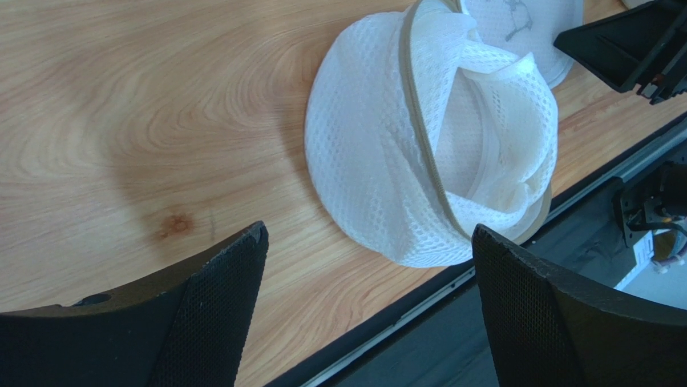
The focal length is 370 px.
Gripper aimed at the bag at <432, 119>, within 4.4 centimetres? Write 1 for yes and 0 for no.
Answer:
1
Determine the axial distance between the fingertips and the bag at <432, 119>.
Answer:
6.2 centimetres
